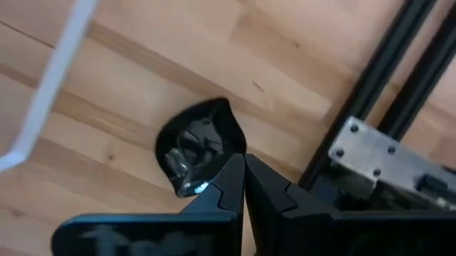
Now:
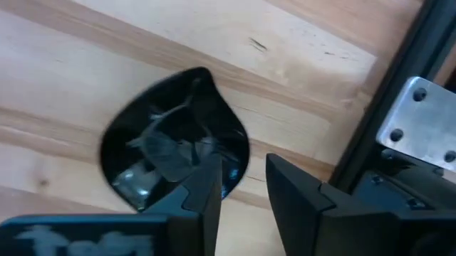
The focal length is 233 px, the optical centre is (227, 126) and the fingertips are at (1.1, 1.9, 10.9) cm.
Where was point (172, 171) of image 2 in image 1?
[198, 158]
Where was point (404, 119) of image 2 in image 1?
[345, 142]
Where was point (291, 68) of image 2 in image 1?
[277, 104]
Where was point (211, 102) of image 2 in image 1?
[227, 119]
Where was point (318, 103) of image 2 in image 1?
[294, 128]
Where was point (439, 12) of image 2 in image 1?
[369, 80]
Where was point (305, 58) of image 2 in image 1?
[287, 99]
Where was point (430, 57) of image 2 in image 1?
[362, 106]
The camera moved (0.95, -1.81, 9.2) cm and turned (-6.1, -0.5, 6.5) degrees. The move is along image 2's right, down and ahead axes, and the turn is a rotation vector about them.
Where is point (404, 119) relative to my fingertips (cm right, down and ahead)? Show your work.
In image 1: (345, 142)
Lens distortion: small
With the camera's turn undone = (345, 142) rotated by (6.1, 0.5, -6.5) degrees = (347, 104)
Disparity in x = 347 - 404 = -57 px
Pixels from centre = 347 - 227 = 120 px
Depth = (focal length * move right - pixels from centre * move ahead) / disparity = (233 * 0.95 - 120 * 9.2) / (-57) = (221.35 - 1104) / (-57) = -882.65 / (-57) = 15.5 cm
Right of the camera: about 12.0 cm
Down from the camera: about -0.5 cm
Offset = (right, down, depth) - fingertips = (12.0, -0.5, 15.5) - (1.1, 1.9, 10.9) = (10.9, -2.4, 4.6) cm
If I closed now, would that point be between the fingertips? no
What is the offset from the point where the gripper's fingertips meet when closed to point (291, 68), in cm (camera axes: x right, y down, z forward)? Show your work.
In image 1: (277, 104)
Lens distortion: small
With the camera's turn undone = (277, 104) rotated by (6.1, 0.5, -6.5) degrees = (276, 73)
Disparity in x = 276 - 291 = -15 px
Pixels from centre = 276 - 227 = 49 px
Depth = (focal length * move right - pixels from centre * move ahead) / disparity = (233 * 0.95 - 49 * 9.2) / (-15) = (221.35 - 450.8) / (-15) = -229.45 / (-15) = 15.3 cm
Right of the camera = (x - centre x) * depth / focal length = (291 - 227) * 15.3 / 233 = 4.2 cm
Down from the camera = (y - centre y) * depth / focal length = (68 - 126) * 15.3 / 233 = -3.8 cm
Offset = (right, down, depth) - fingertips = (4.2, -3.8, 15.3) - (1.1, 1.9, 10.9) = (3.1, -5.7, 4.4) cm
If I closed now, would that point be between the fingertips? no
